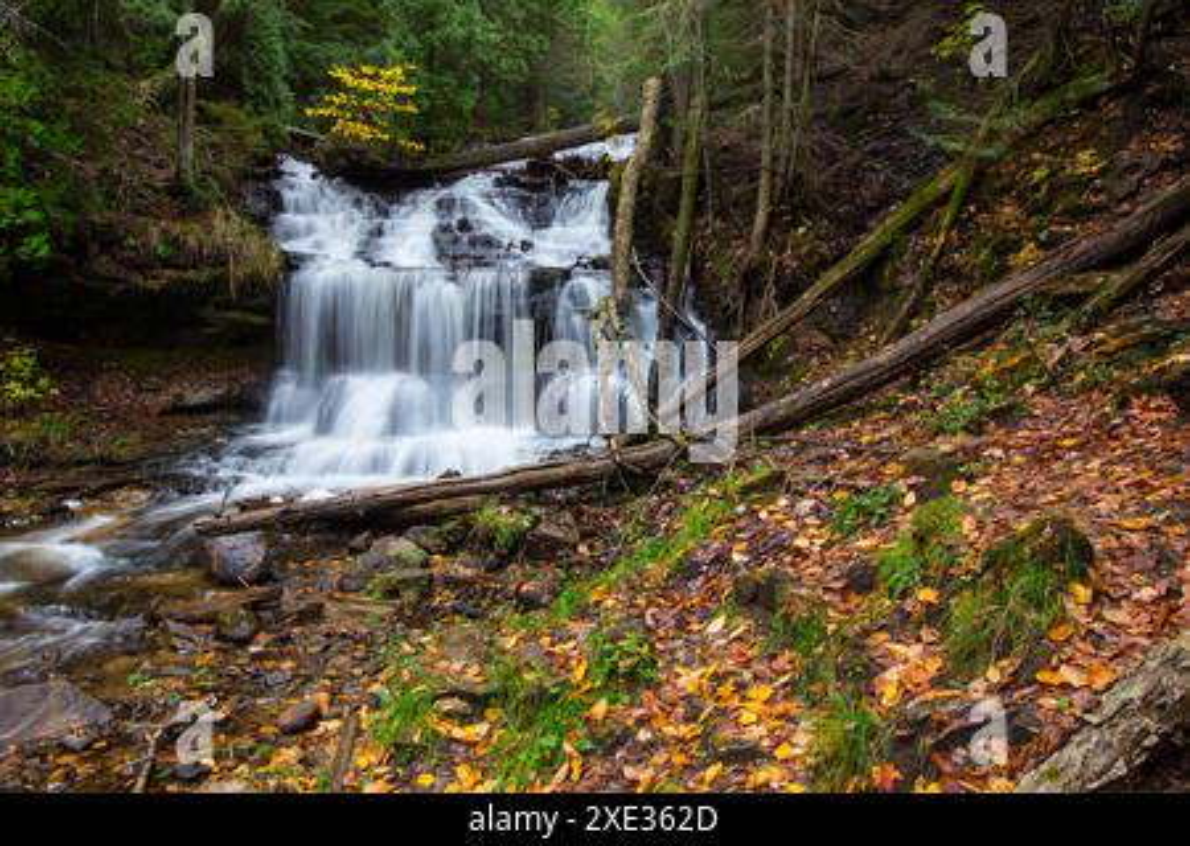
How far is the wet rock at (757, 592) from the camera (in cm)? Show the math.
Edge pixels: (731, 592), (789, 592)
Real size ≈ 35.9 cm
Size in pixels = 789 − 731 = 58 px
Focal length ≈ 820 px
Distance from the camera = focal length × real size ÷ size in pixels = 820 × 35.9 ÷ 58 = 507.6 cm
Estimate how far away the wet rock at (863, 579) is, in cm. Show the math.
Edge pixels: (861, 559), (861, 594)
Real size ≈ 20.4 cm
Size in pixels = 594 − 559 = 35 px
Distance from the camera = focal length × real size ÷ size in pixels = 820 × 20.4 ÷ 35 = 477.9 cm
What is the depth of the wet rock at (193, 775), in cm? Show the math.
Edge pixels: (173, 774), (210, 771)
Real size ≈ 21.4 cm
Size in pixels = √((210 − 173)² + (774 − 771)²) = 37 px
Distance from the camera = focal length × real size ÷ size in pixels = 820 × 21.4 ÷ 37 = 474.3 cm
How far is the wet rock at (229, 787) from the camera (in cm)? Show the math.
Edge pixels: (197, 791), (254, 791)
Real size ≈ 31.0 cm
Size in pixels = 254 − 197 = 57 px
Distance from the camera = focal length × real size ÷ size in pixels = 820 × 31.0 ÷ 57 = 446.0 cm
